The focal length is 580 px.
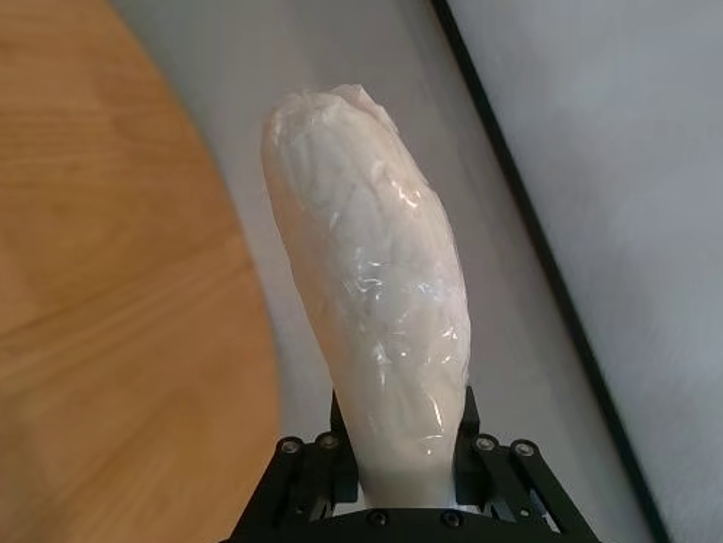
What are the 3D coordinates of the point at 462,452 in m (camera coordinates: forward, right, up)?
(0.141, 0.025, -0.044)

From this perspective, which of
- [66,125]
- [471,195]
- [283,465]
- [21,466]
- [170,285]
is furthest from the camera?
[471,195]

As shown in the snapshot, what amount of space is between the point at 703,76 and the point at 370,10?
0.27 meters

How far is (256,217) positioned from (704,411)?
38.9 centimetres

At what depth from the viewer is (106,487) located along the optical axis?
1.008 feet

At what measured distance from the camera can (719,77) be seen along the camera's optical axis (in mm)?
375

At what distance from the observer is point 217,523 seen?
1.214ft

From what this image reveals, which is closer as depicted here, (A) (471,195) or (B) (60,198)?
(B) (60,198)

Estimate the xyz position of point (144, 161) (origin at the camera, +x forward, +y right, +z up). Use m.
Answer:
(0.440, -0.168, 0.085)

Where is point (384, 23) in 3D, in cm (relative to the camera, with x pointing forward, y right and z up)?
(48.2, 1.9, 21.2)

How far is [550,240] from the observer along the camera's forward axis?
42.1cm

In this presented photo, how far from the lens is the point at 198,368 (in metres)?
0.41

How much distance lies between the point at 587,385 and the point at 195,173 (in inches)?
14.31

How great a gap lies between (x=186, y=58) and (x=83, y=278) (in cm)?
30.1

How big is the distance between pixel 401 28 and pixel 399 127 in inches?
3.31

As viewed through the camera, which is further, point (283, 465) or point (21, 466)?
point (21, 466)

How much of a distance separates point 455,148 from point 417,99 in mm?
54

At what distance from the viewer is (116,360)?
34.5 cm

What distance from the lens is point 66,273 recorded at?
33.4 cm

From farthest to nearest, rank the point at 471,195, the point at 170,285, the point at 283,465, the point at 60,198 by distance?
1. the point at 471,195
2. the point at 170,285
3. the point at 60,198
4. the point at 283,465

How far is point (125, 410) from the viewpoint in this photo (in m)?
0.34

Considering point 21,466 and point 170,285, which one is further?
point 170,285

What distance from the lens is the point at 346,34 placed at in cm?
49.5
